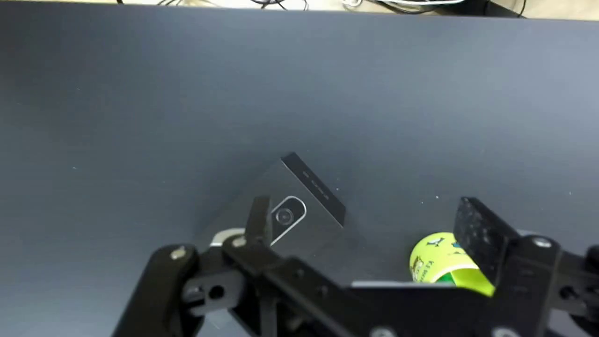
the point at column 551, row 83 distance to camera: 378 mm
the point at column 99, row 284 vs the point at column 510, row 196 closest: The point at column 510, row 196
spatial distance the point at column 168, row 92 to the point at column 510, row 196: 445 mm
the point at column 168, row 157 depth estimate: 470 mm
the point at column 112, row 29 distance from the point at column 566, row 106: 557 mm
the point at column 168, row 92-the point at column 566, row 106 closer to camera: The point at column 566, row 106
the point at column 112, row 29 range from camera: 452 mm
